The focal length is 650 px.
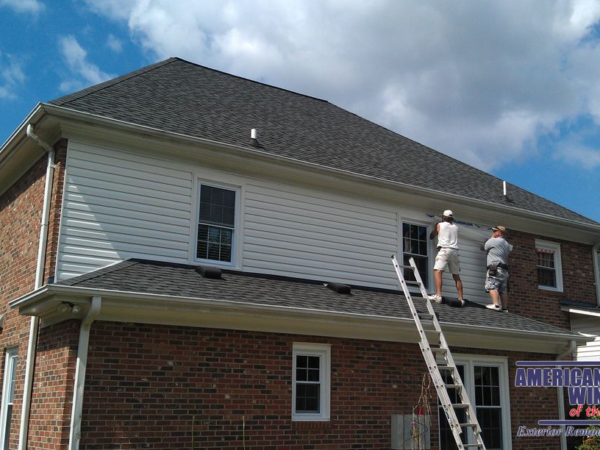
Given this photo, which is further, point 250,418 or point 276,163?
point 276,163

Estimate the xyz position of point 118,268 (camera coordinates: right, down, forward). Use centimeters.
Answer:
(-267, 65, 955)

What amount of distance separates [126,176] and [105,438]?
4101mm

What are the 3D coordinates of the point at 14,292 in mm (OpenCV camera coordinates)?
(-4756, 1120, 10787)

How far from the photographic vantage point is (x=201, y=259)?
10.9 meters

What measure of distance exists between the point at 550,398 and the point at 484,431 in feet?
6.45

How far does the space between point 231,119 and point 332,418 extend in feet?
20.2

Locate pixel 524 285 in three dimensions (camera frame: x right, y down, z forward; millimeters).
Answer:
(4994, 1348, 14352)

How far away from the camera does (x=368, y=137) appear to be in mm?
16164

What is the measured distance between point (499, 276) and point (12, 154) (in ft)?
31.6

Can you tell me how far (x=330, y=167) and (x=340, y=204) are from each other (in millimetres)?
770

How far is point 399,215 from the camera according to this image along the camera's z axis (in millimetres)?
13186

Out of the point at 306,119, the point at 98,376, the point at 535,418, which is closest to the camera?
the point at 98,376

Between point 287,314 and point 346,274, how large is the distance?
2.91 metres

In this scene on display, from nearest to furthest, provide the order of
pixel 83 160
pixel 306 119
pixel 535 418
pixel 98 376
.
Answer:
pixel 98 376 < pixel 83 160 < pixel 535 418 < pixel 306 119

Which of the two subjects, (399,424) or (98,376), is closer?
(98,376)

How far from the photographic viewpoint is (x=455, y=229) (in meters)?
12.9

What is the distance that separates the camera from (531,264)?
1459 centimetres

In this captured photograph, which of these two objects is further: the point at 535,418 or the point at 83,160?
the point at 535,418

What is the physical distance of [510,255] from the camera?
14.3 metres

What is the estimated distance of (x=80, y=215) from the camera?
32.5 ft

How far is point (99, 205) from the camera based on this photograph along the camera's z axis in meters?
10.1

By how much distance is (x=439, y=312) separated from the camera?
11762 millimetres
